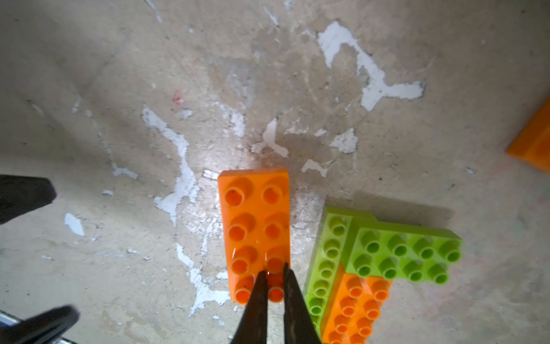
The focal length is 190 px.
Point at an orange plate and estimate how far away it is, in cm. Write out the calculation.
Position in the image: (255, 199)
Opposite edges: (224, 238), (289, 234)
Size in pixels = √((289 - 224)² + (238 - 234)²) = 65 px
True size ≈ 3.0 cm
Depth = focal length × true size / size in pixels = 190 × 3.0 / 65 = 8.8 cm
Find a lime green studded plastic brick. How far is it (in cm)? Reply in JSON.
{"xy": [390, 251], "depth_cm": 11.1}
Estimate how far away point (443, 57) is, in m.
0.098
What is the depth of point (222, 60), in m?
0.100
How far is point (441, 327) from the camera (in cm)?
16.3
